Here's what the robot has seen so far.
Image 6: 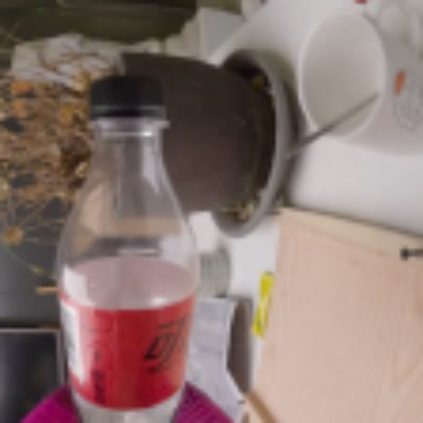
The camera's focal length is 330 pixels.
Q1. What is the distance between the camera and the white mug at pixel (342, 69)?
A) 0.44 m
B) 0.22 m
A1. B) 0.22 m

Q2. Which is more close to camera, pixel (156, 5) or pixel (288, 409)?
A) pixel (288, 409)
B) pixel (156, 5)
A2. A) pixel (288, 409)

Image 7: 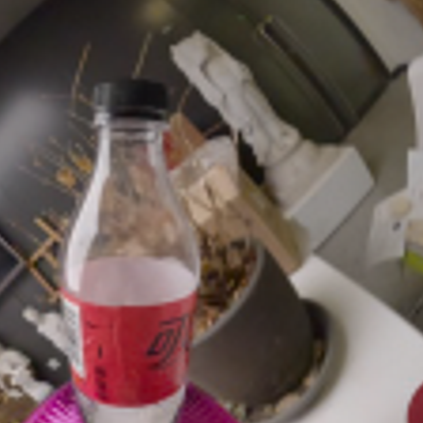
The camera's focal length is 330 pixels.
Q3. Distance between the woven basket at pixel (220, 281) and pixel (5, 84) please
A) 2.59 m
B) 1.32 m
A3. A) 2.59 m

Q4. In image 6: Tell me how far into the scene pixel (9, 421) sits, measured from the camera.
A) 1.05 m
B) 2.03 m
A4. B) 2.03 m

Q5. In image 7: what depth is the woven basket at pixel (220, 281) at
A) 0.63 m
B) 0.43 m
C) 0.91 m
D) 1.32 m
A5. B) 0.43 m

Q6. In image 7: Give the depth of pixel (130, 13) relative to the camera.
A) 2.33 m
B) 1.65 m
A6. A) 2.33 m

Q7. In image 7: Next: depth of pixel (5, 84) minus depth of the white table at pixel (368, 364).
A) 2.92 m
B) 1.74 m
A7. B) 1.74 m

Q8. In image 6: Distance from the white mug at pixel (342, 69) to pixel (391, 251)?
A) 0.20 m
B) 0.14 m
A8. B) 0.14 m

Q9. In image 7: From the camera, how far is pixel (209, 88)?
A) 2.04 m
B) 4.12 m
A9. A) 2.04 m

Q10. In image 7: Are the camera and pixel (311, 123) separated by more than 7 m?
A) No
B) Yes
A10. A) No

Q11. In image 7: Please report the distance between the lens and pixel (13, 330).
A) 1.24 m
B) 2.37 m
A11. B) 2.37 m

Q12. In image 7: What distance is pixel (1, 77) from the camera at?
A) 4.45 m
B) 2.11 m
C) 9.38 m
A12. B) 2.11 m

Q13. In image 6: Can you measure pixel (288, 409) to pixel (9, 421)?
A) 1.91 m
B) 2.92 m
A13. B) 2.92 m

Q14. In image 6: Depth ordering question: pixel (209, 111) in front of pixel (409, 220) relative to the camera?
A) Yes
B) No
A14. B) No

